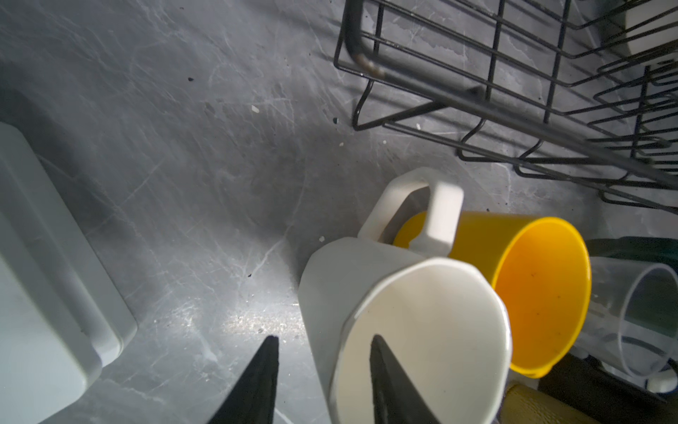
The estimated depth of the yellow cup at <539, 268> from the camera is 15.8cm.
